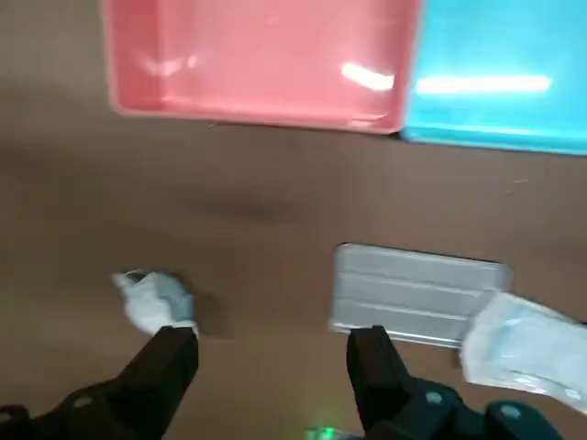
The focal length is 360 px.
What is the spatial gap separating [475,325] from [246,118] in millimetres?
435

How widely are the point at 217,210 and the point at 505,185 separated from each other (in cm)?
39.5

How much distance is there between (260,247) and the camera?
0.535 m

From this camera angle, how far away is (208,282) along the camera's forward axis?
568 mm

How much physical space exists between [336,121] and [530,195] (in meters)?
0.270

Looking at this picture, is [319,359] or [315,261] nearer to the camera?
[315,261]

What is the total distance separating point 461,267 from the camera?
49.7cm

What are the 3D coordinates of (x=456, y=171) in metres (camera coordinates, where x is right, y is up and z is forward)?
(0.208, 0.068, 0.461)

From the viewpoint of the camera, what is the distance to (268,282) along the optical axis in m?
0.552

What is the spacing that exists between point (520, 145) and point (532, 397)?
416mm

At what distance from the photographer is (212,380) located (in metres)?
0.631

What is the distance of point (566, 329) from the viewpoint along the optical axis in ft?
1.608

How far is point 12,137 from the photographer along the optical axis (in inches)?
21.14

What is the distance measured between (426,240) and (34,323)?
2.305ft

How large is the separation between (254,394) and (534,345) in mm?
451

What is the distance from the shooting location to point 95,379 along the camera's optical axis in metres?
0.672

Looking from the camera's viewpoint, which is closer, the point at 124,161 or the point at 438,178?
the point at 438,178

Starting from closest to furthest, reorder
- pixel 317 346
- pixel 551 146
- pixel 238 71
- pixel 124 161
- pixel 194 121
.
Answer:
pixel 551 146 → pixel 238 71 → pixel 194 121 → pixel 124 161 → pixel 317 346

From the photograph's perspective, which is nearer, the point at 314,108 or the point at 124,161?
the point at 314,108

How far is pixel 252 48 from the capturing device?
0.448 metres

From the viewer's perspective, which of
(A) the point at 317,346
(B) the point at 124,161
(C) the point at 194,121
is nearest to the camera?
(C) the point at 194,121

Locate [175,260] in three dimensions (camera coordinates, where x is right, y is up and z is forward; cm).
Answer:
(-19.2, -5.9, 56.4)

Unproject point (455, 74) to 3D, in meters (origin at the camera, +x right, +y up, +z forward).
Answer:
(0.192, 0.180, 0.425)
